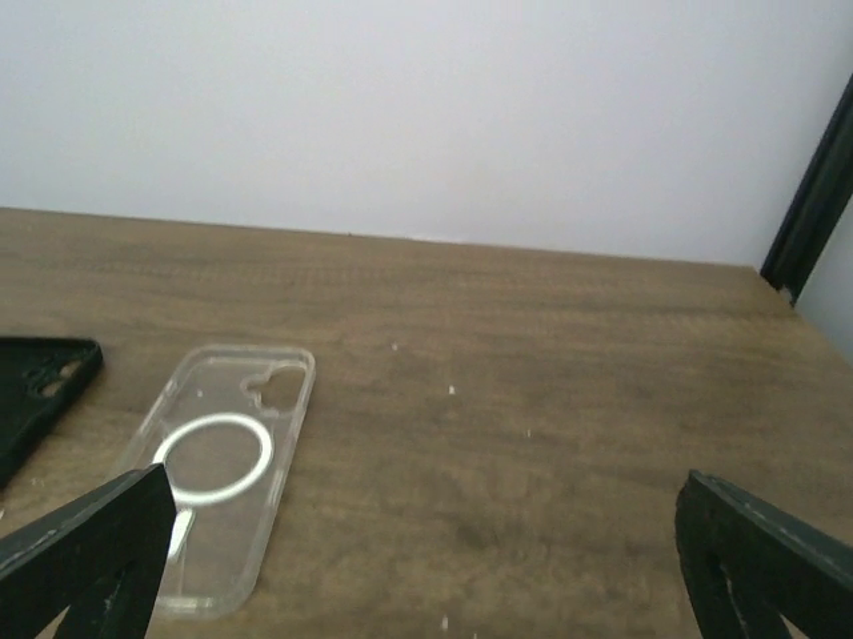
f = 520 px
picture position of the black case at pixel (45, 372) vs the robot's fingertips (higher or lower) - higher
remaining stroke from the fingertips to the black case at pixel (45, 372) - 178 millimetres
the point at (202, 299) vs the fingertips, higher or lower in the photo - higher
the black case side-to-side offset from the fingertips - 219 millimetres left
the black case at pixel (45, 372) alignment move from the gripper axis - 219 millimetres left, 79 millimetres down
